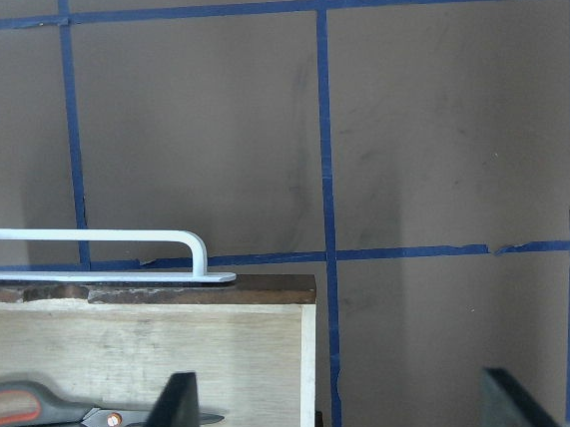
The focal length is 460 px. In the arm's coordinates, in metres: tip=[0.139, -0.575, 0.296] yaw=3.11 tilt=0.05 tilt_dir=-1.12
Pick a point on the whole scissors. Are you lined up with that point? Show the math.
Whole scissors: at (31, 418)
Where the gripper would land: (321, 254)
Offset right in the image: about -0.220 m
Offset up in the image: about -0.104 m
Image right, in the arm's axes = (cos(yaw), sin(yaw)) = (cos(3.11), sin(3.11)) = (-1.000, 0.032)
Image up, in the arm's axes = (-sin(yaw), cos(yaw)) = (-0.032, -1.000)
Move = offset right * image right + offset up * image up = -0.220 * (-1.000, 0.032) + (-0.104) * (-0.032, -1.000) = (0.223, 0.097) m
Target = tip + move = (0.139, -0.575) + (0.223, 0.097) = (0.362, -0.478) m
Distance to move = sqrt(0.223^2 + 0.097^2) = 0.243 m
Lined up (within 0.02 m)? 0.243 >= 0.02, so no
